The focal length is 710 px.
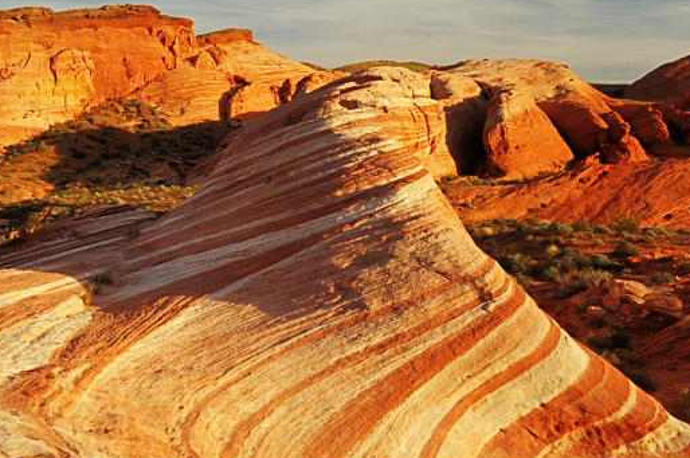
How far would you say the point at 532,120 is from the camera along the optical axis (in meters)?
40.0

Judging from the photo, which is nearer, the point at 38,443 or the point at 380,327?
the point at 38,443

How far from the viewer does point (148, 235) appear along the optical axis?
39.4 feet

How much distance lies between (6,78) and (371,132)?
1865 inches

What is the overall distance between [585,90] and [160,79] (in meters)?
33.8

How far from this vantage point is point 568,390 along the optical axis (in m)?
9.34

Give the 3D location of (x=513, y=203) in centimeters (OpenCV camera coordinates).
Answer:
(745, -120, 3192)

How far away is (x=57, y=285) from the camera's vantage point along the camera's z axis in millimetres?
9468

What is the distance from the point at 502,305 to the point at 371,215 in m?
2.14

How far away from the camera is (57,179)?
40.9 m

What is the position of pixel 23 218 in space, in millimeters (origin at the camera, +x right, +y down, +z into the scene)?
(-13107, -455, 28125)

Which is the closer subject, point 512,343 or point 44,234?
point 512,343

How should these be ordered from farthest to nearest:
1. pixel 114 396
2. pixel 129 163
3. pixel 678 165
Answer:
pixel 129 163, pixel 678 165, pixel 114 396

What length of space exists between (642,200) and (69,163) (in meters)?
33.6

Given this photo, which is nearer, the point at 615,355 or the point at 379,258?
the point at 379,258

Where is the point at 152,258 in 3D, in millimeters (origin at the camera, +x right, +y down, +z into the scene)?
(-2982, 442, 10812)

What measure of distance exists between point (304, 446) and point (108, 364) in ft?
7.42

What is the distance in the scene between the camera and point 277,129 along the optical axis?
1276 centimetres

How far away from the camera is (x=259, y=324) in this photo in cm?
855

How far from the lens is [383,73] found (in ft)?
47.2

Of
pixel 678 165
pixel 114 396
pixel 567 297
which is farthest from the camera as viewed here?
pixel 678 165

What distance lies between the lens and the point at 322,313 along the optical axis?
8.70 metres

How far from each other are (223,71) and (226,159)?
164ft
